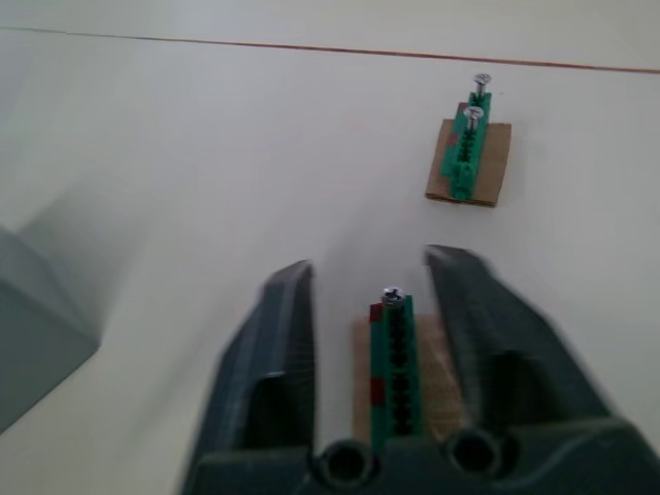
Between the point at (19, 390) and the green screw holder at (392, 361), the one that lies farther from the camera is the point at (19, 390).
The distance between the lens and the point at (513, 134) is 18.0 centimetres.
The depth at the point at (555, 356) is 6.6 centimetres.
In this photo, of the point at (548, 329) and the point at (409, 413), the more distant one is the point at (409, 413).
In camera coordinates, the point at (489, 221) has a depth of 15.1 centimetres.
Looking through the camera, the point at (66, 367) is about 14.6 centimetres away.
